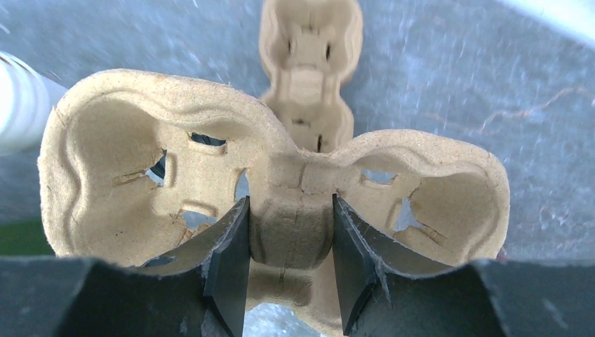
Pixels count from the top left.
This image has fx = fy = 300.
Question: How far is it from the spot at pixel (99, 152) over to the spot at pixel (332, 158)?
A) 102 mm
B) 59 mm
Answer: A

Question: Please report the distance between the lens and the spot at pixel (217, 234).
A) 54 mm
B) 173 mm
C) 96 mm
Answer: C

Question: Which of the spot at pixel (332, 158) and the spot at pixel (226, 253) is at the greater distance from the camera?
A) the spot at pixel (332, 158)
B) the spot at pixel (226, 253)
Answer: A

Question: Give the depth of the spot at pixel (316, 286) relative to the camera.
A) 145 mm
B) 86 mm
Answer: A

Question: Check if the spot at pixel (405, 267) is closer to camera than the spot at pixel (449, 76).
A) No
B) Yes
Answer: B

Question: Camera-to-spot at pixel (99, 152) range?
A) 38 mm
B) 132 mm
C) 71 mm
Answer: B

